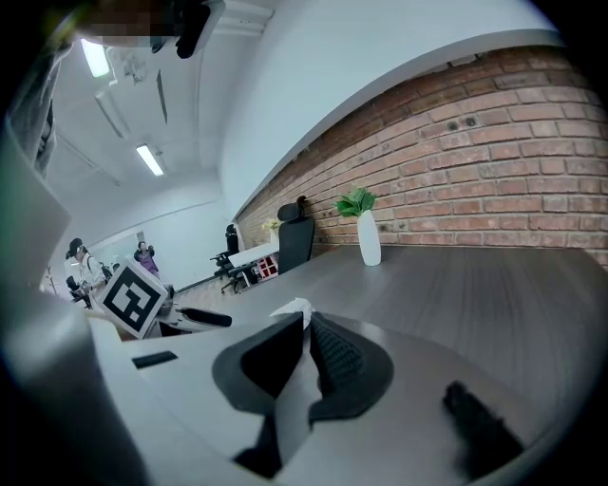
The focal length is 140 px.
[INFO] closer to camera (the point at (347, 228) vs the point at (244, 176)): The point at (347, 228)
[INFO] range offset the point at (253, 202) behind the point at (383, 307): 1812 mm
[INFO] the point at (258, 133) observed depth: 1063 mm
